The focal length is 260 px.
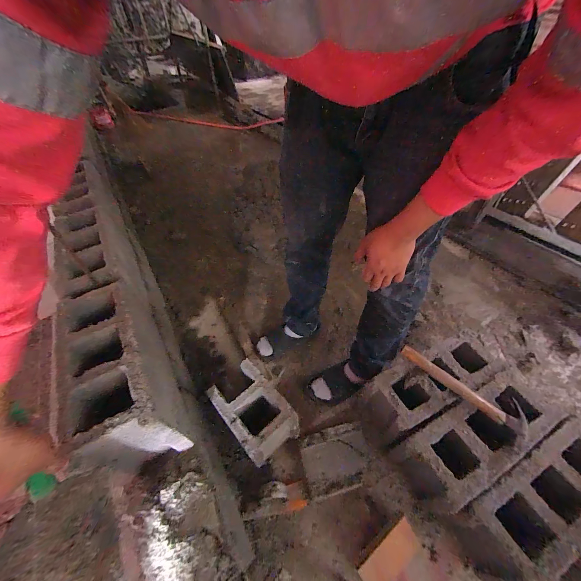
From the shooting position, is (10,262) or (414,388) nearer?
(10,262)

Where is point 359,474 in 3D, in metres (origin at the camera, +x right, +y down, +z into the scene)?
(0.180, 0.484, 0.674)

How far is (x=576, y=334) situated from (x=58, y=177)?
156.5 centimetres

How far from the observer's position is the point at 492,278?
4.075 ft

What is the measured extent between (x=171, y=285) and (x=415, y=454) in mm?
1095

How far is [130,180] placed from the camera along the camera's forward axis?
116.3 cm

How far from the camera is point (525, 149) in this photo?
0.920 feet

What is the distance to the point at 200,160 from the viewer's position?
1509 mm

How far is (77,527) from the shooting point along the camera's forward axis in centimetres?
35.6

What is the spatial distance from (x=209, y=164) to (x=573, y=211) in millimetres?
2045

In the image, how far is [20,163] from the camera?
0.657 feet

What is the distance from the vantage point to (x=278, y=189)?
146.1 centimetres

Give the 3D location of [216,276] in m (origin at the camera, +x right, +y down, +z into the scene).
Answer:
(-0.369, -0.072, 1.275)

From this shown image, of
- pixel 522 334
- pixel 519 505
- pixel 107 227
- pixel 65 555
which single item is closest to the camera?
pixel 65 555

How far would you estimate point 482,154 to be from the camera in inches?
12.39

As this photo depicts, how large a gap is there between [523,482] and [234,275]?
1163 millimetres

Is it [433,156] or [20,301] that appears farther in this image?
[433,156]

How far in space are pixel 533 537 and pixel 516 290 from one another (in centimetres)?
100.2

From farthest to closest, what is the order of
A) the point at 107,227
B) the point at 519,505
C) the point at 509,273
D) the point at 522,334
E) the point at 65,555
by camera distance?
the point at 509,273, the point at 522,334, the point at 107,227, the point at 519,505, the point at 65,555

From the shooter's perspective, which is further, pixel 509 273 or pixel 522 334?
pixel 509 273

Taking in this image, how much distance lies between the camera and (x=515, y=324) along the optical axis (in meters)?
1.056

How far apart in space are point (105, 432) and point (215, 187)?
4.530 ft

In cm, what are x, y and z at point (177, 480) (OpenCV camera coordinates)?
(-22.1, 37.1, 50.2)
